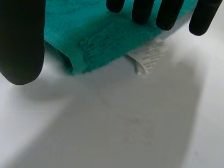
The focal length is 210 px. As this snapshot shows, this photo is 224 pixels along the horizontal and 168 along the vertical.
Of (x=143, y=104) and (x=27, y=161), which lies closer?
(x=27, y=161)

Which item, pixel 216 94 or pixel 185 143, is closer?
pixel 185 143

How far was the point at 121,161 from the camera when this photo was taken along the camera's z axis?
104 millimetres

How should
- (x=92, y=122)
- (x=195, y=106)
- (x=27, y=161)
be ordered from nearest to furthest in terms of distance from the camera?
(x=27, y=161) < (x=92, y=122) < (x=195, y=106)

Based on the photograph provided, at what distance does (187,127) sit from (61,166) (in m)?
0.076

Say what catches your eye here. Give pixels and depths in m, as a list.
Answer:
- white label (146, 56): 0.169 m

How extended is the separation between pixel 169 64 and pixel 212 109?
4.8cm

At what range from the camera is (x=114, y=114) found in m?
0.123

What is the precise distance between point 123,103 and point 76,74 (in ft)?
0.117

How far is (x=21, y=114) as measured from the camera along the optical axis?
4.28 inches

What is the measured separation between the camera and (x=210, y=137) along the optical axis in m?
0.128

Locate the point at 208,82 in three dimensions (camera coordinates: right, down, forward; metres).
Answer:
(0.077, -0.001, 0.167)

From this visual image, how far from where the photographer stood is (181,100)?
0.475ft

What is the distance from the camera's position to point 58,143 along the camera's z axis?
0.337 feet

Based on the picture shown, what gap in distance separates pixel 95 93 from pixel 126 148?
0.038m

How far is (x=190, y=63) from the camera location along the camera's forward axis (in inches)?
7.14

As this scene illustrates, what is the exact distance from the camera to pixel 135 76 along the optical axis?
0.494 feet

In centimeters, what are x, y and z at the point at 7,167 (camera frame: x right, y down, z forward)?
(-4.3, 3.5, 9.1)
